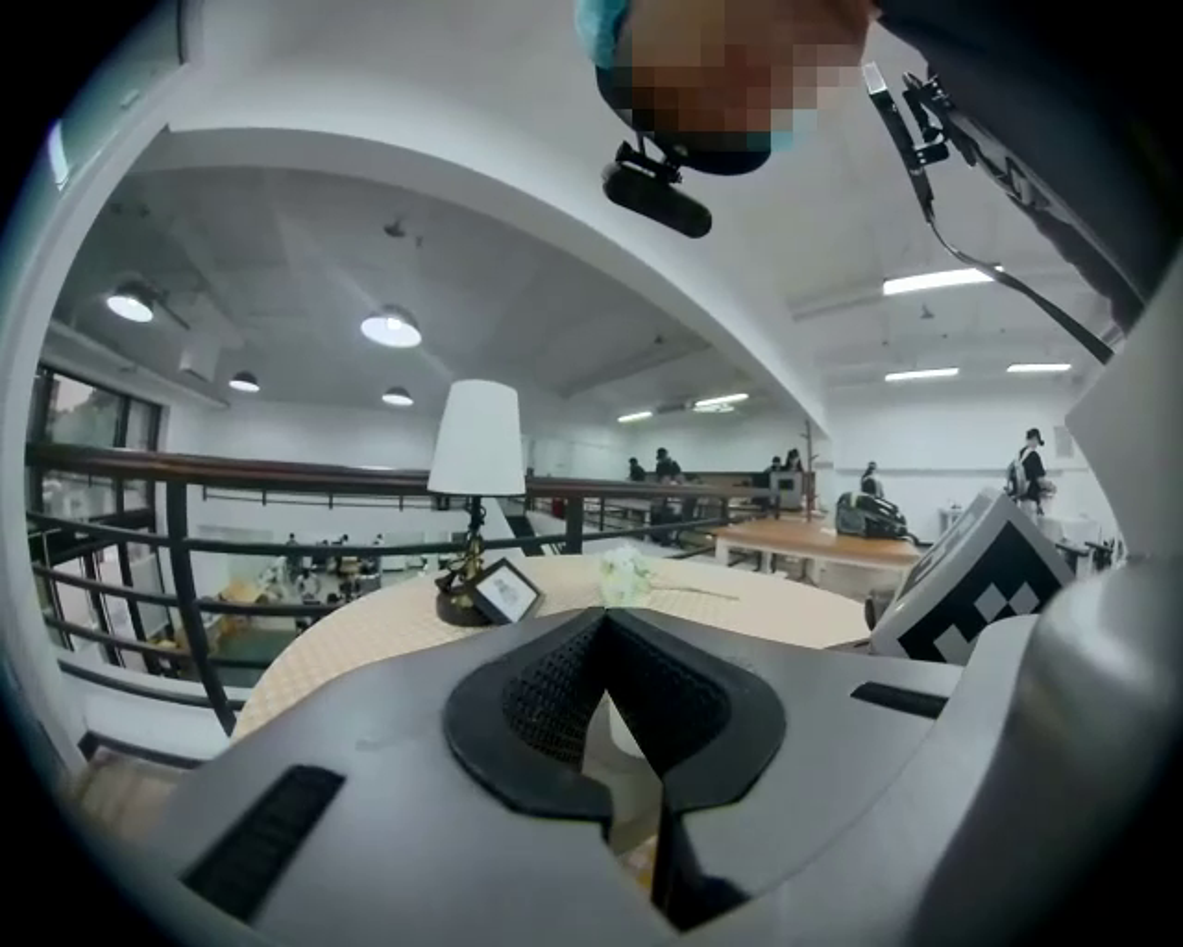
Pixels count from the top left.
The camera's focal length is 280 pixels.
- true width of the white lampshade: 12.0 cm
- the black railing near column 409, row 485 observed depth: 69.0 cm
